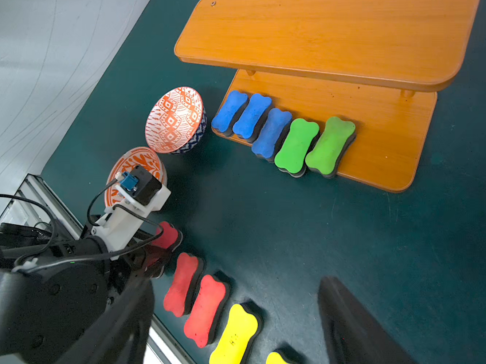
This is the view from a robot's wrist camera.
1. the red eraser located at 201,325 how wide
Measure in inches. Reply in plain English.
Somewhere near 1.4 in.
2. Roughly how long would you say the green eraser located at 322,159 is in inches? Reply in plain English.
Probably 2.9 in.
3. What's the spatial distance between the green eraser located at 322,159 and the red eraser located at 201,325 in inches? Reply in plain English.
Around 9.7 in.
